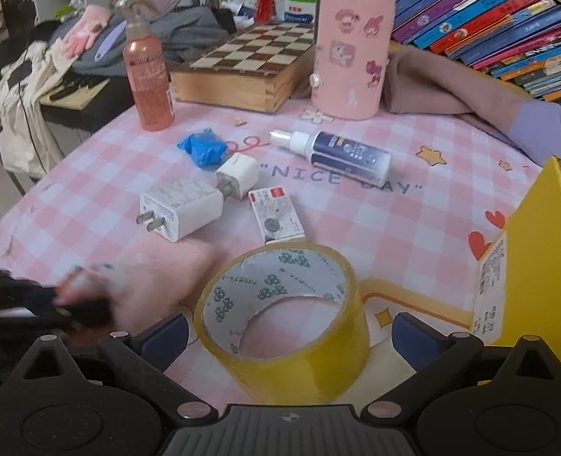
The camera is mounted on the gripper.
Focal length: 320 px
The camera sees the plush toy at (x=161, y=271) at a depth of 205 mm.
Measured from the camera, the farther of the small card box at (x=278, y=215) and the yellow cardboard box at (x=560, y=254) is the small card box.
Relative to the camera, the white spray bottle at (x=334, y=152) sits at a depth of 283 mm.
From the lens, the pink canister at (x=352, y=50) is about 302 mm away.
